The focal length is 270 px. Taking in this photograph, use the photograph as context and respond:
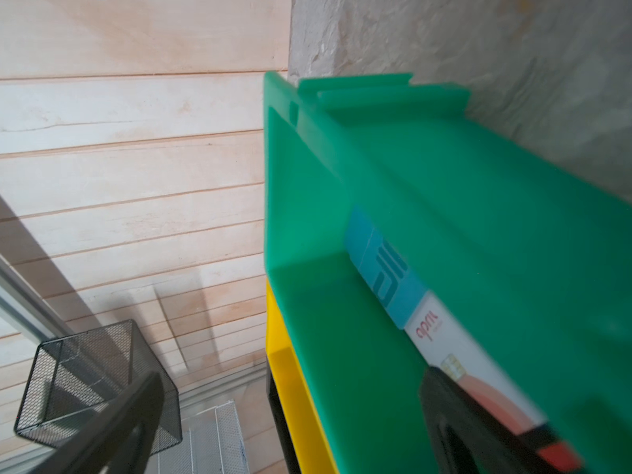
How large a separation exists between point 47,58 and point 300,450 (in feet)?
1.267

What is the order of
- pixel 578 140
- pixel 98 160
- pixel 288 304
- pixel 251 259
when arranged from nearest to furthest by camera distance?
pixel 578 140 < pixel 288 304 < pixel 98 160 < pixel 251 259

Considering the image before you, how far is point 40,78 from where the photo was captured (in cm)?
21.9

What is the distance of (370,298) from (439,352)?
0.152 feet

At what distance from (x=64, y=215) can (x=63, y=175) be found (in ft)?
0.186

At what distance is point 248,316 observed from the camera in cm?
61.7

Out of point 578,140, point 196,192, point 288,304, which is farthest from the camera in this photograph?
point 196,192

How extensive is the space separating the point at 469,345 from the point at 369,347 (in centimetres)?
4.8

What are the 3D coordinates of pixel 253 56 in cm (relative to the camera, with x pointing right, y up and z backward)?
(-6.9, 18.5, -28.1)

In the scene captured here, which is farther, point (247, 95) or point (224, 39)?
point (247, 95)

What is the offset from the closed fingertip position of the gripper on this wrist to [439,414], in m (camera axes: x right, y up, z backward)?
(0.050, -0.003, 0.006)

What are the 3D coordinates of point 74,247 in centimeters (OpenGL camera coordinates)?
(-33.6, -1.3, -33.4)

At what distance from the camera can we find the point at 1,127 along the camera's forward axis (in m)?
0.228

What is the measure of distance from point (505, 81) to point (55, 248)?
1.580 ft

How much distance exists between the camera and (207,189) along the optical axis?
1.188 ft

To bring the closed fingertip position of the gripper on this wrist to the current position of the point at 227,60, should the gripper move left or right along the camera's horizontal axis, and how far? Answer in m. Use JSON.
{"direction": "left", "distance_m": 0.085}

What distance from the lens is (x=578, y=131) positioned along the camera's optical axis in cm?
9.0

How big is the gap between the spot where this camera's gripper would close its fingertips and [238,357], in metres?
0.720

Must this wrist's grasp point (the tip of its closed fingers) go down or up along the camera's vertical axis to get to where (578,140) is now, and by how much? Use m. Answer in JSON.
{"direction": "up", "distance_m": 0.077}

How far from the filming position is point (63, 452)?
0.183 ft

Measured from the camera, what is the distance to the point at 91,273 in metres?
0.372

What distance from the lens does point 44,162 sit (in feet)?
0.855

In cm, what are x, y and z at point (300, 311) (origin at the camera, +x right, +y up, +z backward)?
(-1.1, -4.1, -15.6)

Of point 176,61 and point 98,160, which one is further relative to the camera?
point 98,160

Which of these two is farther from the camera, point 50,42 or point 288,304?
point 50,42

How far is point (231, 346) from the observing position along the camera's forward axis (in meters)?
0.677

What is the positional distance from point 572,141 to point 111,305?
1.860ft
